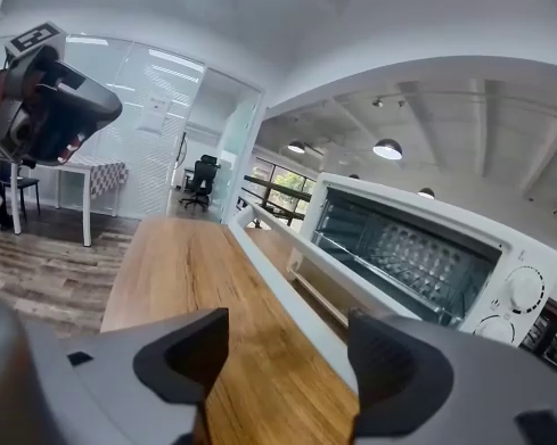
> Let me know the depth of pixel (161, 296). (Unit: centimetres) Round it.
24 centimetres
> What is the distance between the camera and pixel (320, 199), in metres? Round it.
0.36 metres
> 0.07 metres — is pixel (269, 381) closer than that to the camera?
No
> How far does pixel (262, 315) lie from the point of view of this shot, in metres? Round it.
0.28 metres
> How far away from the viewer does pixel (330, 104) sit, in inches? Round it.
148 inches
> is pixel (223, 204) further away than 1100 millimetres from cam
Yes
